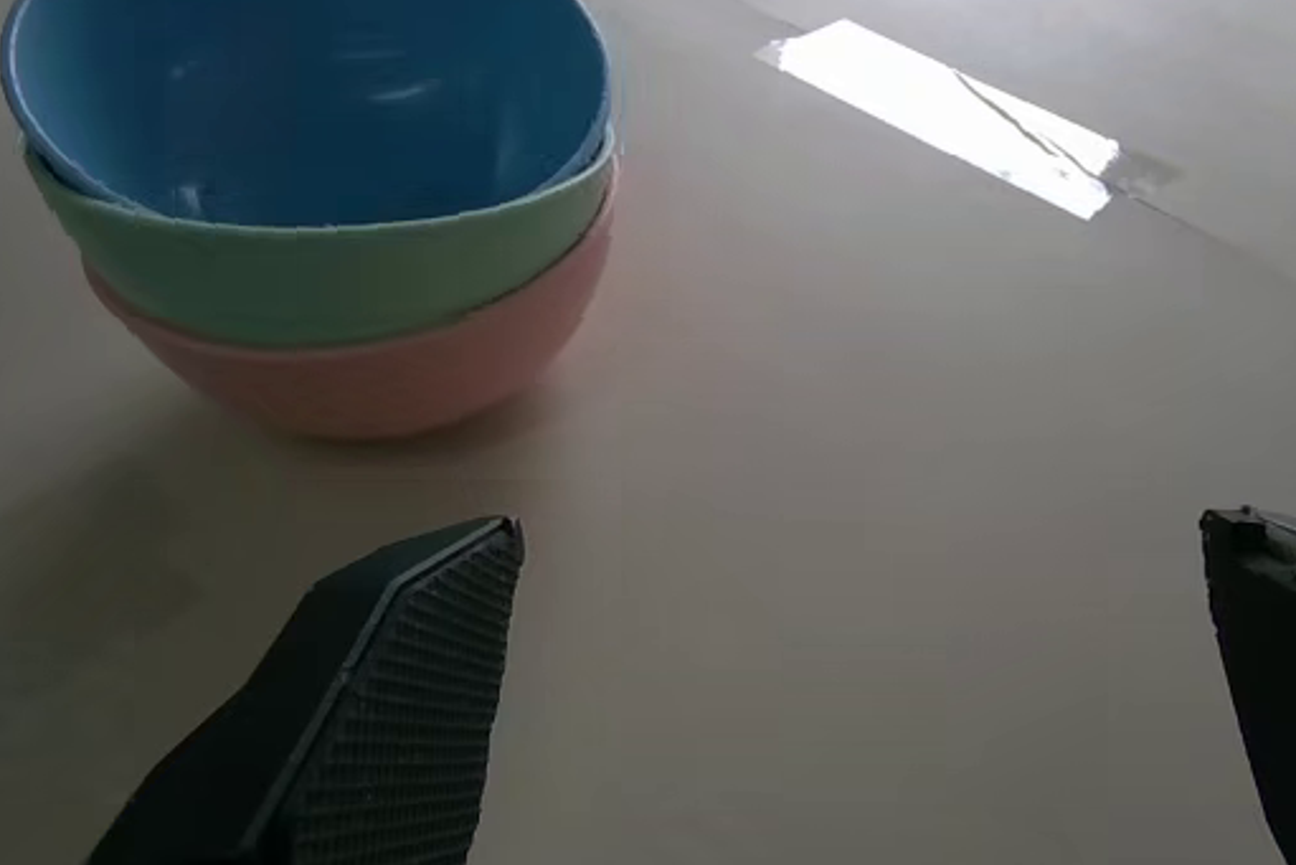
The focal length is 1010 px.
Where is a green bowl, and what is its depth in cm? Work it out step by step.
Pixel: (328, 267)
Edge pixels: (82, 251), (581, 235)
Size in the image = √((581 − 82)² + (251 − 235)²) = 499 px
Actual size ≈ 10.3 cm
Depth = focal length × actual size / size in the image = 1010 × 10.3 / 499 = 20.8 cm
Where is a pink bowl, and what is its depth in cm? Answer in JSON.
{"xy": [379, 376], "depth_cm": 22.4}
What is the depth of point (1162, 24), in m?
0.503
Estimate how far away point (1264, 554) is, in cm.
9.1
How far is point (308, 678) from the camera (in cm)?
6.7
